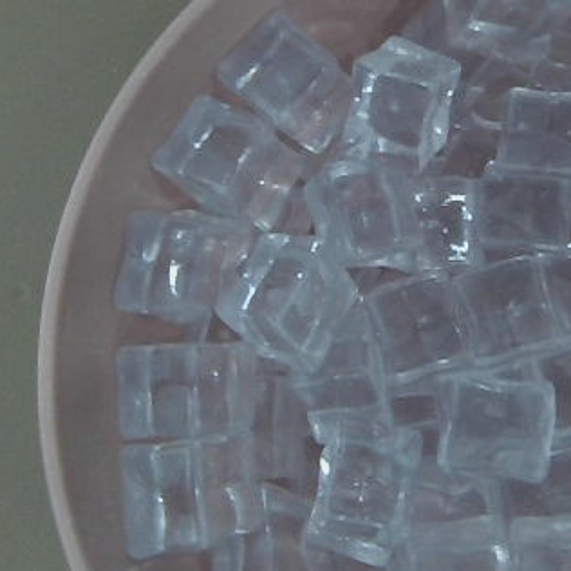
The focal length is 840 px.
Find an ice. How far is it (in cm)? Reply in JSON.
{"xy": [279, 69], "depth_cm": 18.8}
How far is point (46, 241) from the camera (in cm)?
26.5
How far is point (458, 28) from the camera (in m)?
0.20
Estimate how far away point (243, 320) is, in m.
0.20
